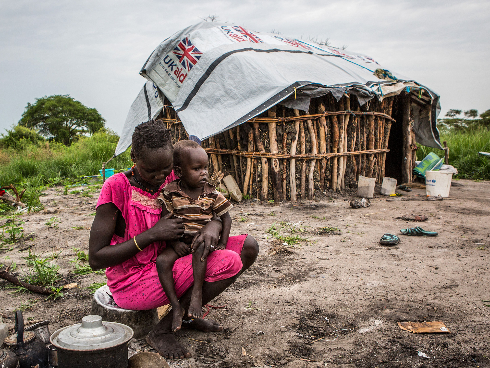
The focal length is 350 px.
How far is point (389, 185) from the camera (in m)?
6.637
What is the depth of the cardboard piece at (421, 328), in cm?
199.6
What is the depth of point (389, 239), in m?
3.645
